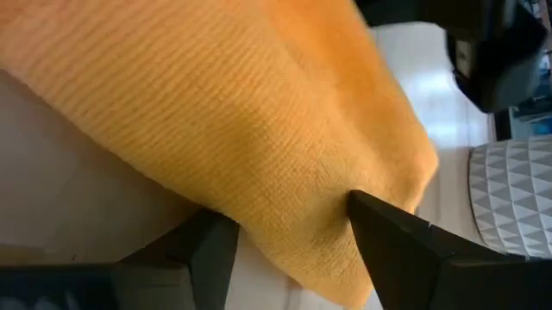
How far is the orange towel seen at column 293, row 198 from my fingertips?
1.7 cm
